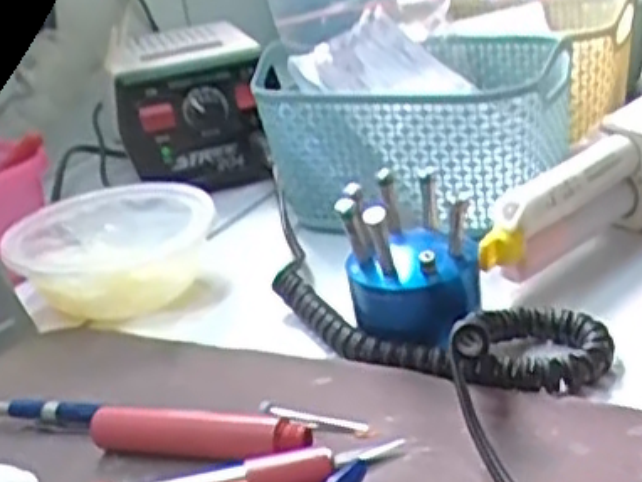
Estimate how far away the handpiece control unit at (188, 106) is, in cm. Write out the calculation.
Opposite edges: (207, 23), (208, 191)
Actual size ≈ 11.2 cm
Apparent size = √((208 - 207)² + (191 - 23)²) = 168 px
Focal length ≈ 960 px
Depth = focal length × actual size / apparent size = 960 × 11.2 / 168 = 64.0 cm
